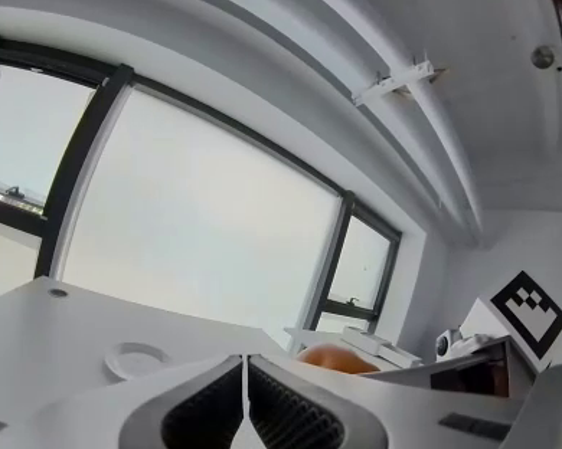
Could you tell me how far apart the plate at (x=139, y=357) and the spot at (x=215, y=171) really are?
about 1.004 m

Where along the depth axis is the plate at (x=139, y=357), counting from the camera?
about 0.344 m

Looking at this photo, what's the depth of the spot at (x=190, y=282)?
about 1.075 m

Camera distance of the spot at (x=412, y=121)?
about 1.115 m

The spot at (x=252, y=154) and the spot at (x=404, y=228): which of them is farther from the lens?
the spot at (x=404, y=228)

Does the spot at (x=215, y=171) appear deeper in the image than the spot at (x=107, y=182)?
yep

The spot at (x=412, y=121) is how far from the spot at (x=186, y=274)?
about 1.503 m

